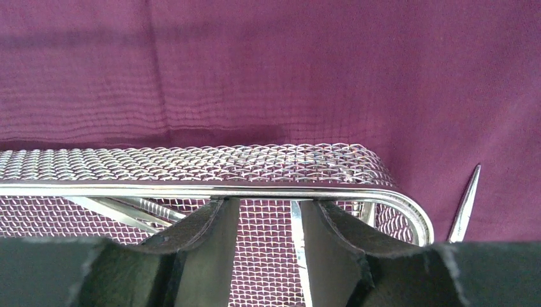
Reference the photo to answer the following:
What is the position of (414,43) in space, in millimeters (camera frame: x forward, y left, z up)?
(142, -74, 57)

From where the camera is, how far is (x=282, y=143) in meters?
0.171

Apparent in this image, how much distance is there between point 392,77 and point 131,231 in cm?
20.9

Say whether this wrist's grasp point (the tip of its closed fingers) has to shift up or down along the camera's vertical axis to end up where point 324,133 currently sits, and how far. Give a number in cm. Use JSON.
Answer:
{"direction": "up", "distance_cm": 2.9}

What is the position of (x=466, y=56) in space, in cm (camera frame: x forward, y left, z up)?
(14.1, -10.0, 5.0)

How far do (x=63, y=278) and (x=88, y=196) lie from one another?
0.350 ft

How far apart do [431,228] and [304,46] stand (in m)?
0.106

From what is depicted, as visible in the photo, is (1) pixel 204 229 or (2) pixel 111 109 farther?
(2) pixel 111 109

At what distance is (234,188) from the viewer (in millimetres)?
113

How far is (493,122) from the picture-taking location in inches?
5.98

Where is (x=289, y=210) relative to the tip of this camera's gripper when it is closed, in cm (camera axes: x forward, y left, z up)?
(3.7, -1.3, -2.1)

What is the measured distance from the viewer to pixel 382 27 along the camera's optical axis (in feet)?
0.461

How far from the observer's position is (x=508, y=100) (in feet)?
0.482

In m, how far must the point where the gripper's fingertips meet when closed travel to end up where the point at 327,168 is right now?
0.036

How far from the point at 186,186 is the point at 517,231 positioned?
208 mm

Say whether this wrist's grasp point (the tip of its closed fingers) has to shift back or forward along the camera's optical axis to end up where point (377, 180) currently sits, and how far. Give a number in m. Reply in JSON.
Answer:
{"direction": "back", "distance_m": 0.032}

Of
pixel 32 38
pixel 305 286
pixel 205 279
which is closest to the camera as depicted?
pixel 205 279

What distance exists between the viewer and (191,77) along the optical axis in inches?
6.36

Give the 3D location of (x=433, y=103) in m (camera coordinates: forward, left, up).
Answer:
(0.152, -0.089, 0.028)

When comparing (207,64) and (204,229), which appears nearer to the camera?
(204,229)

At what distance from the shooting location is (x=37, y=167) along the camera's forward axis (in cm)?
15.2

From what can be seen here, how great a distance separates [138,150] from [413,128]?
6.57 inches

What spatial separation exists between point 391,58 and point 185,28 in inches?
4.46

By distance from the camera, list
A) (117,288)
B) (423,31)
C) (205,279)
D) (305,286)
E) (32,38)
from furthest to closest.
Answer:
(305,286) → (32,38) → (423,31) → (205,279) → (117,288)

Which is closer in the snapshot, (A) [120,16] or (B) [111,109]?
(A) [120,16]

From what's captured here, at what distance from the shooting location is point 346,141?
16.6cm

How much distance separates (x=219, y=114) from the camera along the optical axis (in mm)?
168
